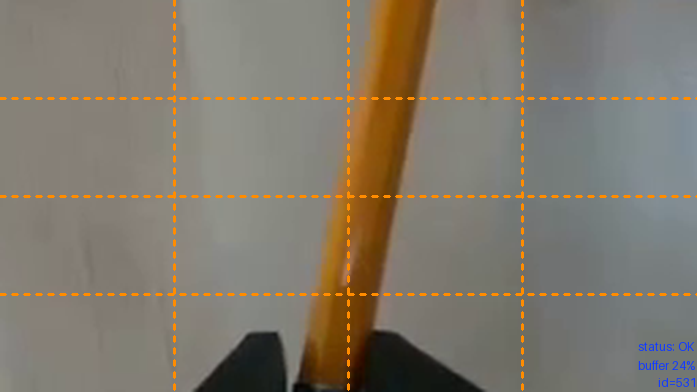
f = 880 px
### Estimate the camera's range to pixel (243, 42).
136 mm

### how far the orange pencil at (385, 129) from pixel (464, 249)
38 mm

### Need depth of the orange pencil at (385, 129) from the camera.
94 mm

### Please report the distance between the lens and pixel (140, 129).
136 mm

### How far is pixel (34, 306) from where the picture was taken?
135 mm

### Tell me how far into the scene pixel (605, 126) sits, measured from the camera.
127 mm

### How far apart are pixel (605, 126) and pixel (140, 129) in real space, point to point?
69 mm

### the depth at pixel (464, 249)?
128 mm

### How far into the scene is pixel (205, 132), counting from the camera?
135 mm

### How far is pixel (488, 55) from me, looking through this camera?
130 mm

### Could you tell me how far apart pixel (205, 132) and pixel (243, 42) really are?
15 mm

